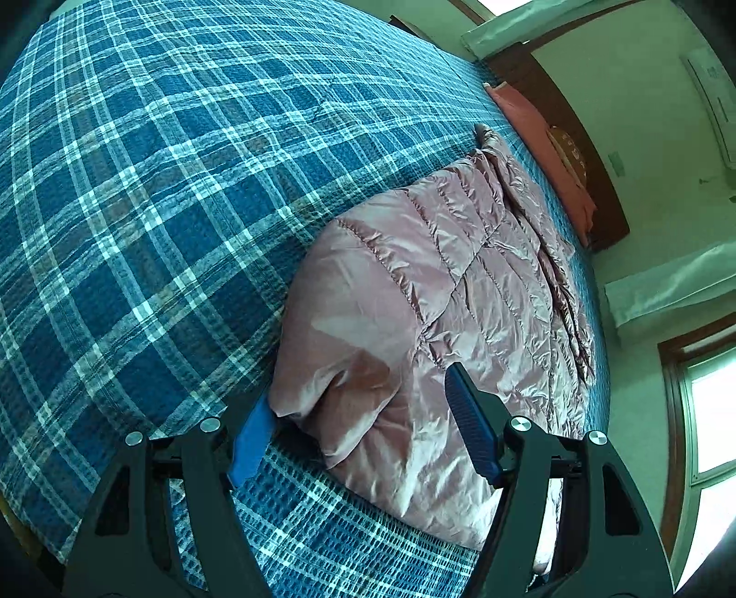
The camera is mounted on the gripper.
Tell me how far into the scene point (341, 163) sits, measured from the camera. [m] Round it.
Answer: 0.18 m
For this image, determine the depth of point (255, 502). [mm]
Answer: 85 mm
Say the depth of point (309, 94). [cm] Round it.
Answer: 17 cm
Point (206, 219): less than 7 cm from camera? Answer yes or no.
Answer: no
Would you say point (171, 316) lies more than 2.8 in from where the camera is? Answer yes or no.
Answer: yes
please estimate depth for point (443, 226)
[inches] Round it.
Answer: 8 in
